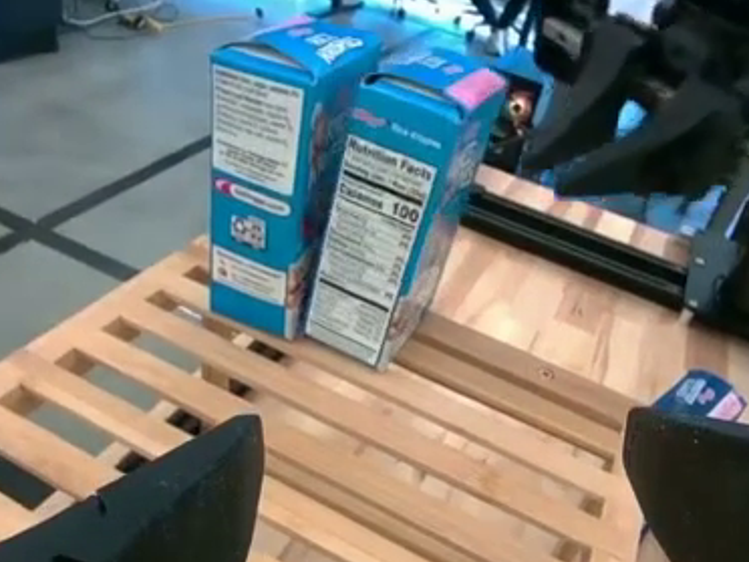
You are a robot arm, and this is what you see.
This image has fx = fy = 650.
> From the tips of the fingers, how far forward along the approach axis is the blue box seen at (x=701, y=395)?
Around 27.0 centimeters to go.
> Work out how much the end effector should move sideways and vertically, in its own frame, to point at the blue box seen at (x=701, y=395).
Go 18.7 centimeters right and 12.2 centimeters down.
